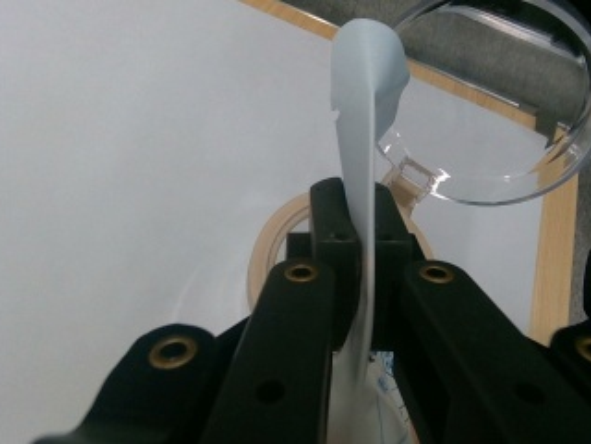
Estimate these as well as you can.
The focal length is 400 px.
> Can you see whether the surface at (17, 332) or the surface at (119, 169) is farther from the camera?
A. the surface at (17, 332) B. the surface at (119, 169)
B. the surface at (119, 169)
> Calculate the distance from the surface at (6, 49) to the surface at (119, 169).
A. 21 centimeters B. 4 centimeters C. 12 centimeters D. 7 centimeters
C. 12 centimeters
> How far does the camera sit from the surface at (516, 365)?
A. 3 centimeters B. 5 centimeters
B. 5 centimeters
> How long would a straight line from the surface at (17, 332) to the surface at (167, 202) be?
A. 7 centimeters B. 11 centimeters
B. 11 centimeters
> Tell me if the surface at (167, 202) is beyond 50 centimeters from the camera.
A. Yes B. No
B. No
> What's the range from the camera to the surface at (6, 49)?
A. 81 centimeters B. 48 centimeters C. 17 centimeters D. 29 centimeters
D. 29 centimeters
